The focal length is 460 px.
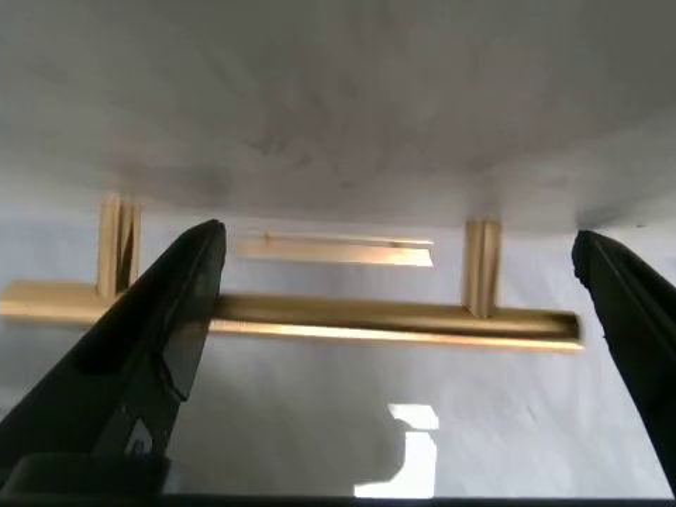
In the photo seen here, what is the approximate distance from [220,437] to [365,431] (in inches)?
6.70

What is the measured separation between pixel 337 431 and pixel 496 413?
0.196 metres

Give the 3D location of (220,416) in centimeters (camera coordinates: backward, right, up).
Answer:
(-54.9, -13.6, -19.0)

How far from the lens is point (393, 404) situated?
550mm

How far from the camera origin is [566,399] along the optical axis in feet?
1.828

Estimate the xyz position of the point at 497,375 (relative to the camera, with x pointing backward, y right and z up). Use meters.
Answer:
(-0.553, 0.196, -0.149)

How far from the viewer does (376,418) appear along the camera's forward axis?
55.0 centimetres

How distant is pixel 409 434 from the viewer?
0.553 metres

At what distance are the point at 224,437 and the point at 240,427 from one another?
2.2cm

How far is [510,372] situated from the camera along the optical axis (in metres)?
0.553

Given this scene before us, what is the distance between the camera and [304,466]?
554mm

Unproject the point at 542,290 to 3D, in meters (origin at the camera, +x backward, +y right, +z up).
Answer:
(-0.535, 0.245, -0.045)

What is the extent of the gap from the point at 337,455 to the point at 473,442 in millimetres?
168

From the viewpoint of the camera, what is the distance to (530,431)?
557 mm

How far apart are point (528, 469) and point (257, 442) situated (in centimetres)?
33.6

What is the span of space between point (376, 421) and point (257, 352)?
164 mm

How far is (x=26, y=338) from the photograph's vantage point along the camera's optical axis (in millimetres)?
544

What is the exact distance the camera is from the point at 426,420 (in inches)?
21.77
